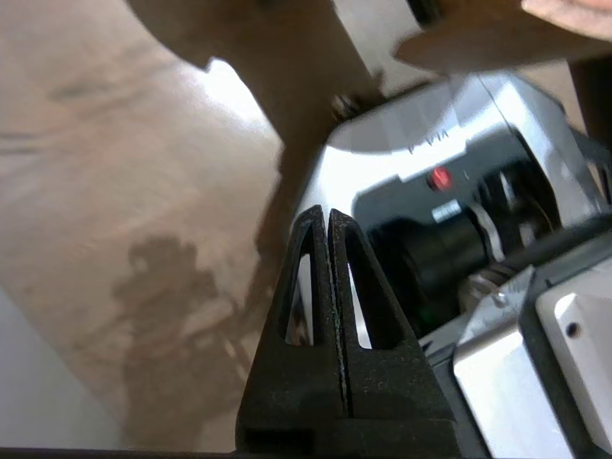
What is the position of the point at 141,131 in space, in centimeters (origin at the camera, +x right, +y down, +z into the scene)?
(-30.8, -18.2, 75.5)

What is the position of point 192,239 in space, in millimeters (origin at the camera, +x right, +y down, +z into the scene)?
(-228, 20, 814)

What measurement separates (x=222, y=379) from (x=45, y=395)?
1.105ft

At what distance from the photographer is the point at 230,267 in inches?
33.01

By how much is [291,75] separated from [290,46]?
0.054m

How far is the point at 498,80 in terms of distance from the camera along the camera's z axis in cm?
58.1

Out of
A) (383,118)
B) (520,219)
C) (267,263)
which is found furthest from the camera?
(267,263)

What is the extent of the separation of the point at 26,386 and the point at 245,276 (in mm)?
432

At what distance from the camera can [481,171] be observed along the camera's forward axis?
60.3cm

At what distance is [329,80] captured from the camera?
0.813 meters

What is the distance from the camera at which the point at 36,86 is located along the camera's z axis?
70.4 centimetres

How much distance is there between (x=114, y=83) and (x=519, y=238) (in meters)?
0.758

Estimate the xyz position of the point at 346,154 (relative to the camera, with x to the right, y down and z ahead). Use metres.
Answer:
(0.053, -0.101, 0.562)

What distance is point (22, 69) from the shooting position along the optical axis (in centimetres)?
69.4

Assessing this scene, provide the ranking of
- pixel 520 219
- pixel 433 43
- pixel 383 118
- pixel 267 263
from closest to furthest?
pixel 433 43 < pixel 383 118 < pixel 520 219 < pixel 267 263

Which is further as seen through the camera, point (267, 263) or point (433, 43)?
point (267, 263)

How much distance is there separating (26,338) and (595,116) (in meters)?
1.237

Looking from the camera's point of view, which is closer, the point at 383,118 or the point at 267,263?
the point at 383,118

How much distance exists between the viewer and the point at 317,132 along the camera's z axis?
2.687 feet

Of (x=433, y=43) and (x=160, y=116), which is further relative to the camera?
(x=160, y=116)

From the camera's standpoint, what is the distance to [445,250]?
66.7cm

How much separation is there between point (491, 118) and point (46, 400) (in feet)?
2.870

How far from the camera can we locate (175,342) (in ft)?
2.789
